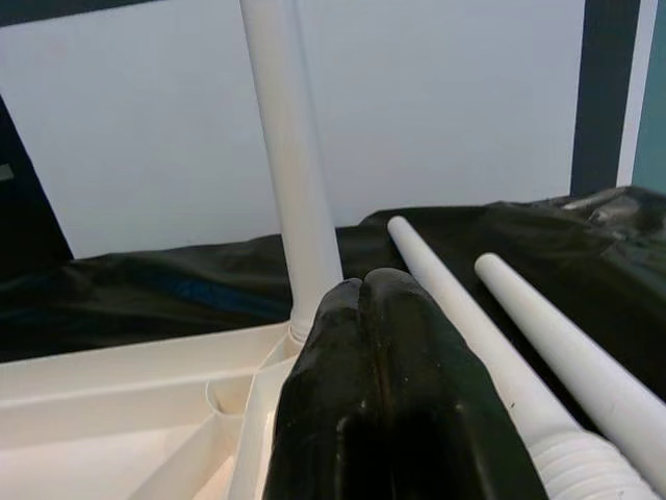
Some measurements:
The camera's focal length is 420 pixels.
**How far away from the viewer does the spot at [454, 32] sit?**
523 millimeters.

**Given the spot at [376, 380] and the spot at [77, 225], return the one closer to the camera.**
The spot at [376, 380].

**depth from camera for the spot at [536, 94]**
555 millimeters.

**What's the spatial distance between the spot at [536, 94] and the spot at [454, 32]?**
138 millimeters.

